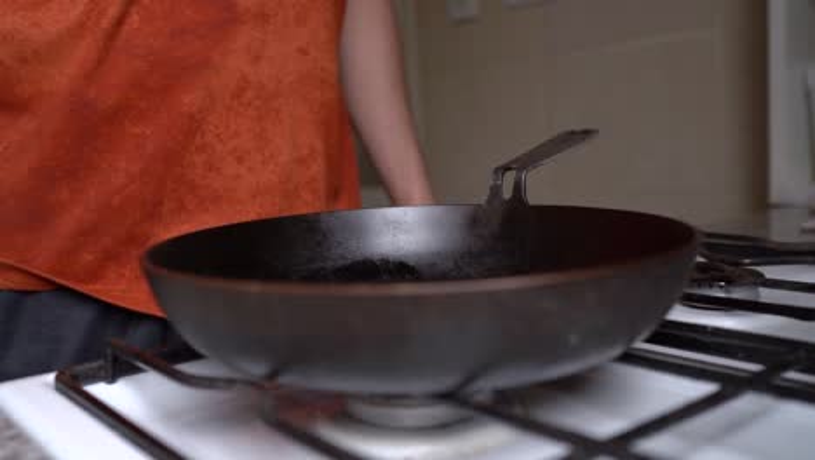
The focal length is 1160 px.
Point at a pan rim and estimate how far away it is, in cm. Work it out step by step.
Pixel: (418, 288)
Opposite edges: (147, 272), (695, 246)
Apparent size = √((695 − 147)² + (272 − 246)²) = 549 px
Actual size ≈ 26.8 cm
Distance from the camera = focal length × actual size / apparent size = 1160 × 26.8 / 549 = 56.6 cm
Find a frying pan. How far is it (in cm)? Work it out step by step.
Pixel: (425, 288)
Opposite edges: (159, 304), (687, 272)
Apparent size = √((687 − 159)² + (304 − 272)²) = 529 px
Actual size ≈ 27.4 cm
Distance from the camera = focal length × actual size / apparent size = 1160 × 27.4 / 529 = 60.1 cm
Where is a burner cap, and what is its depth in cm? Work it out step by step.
Pixel: (725, 281)
Opposite edges: (690, 277), (760, 284)
Apparent size = √((760 − 690)² + (284 − 277)²) = 70 px
Actual size ≈ 5.3 cm
Distance from the camera = focal length × actual size / apparent size = 1160 × 5.3 / 70 = 87.8 cm
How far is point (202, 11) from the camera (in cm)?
108.6
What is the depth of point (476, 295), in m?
0.562
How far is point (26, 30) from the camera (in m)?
1.008
